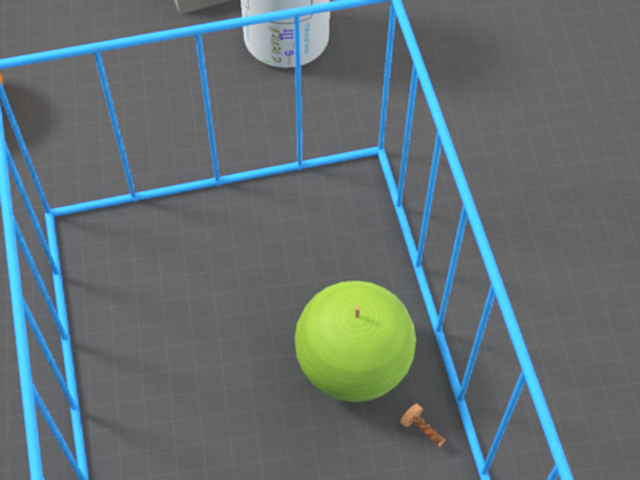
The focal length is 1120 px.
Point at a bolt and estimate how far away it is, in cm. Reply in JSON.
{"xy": [421, 424], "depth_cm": 64.4}
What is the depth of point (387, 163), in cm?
74.1
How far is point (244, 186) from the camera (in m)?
0.737
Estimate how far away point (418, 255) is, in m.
0.688
